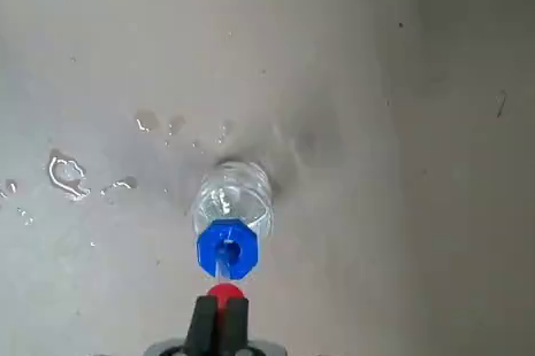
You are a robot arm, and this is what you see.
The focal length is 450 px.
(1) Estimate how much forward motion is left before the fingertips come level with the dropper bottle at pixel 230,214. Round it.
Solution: Roughly 12 cm ahead of the tips.
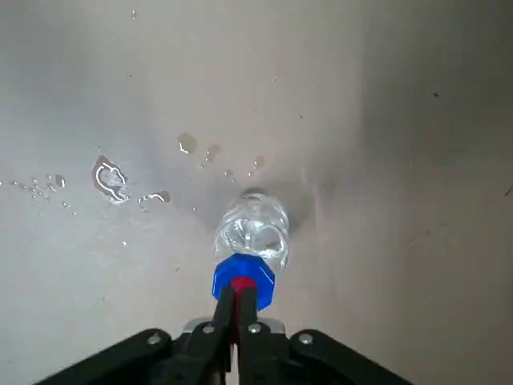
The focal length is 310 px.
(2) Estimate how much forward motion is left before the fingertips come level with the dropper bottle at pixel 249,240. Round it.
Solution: Roughly 6 cm ahead of the tips.
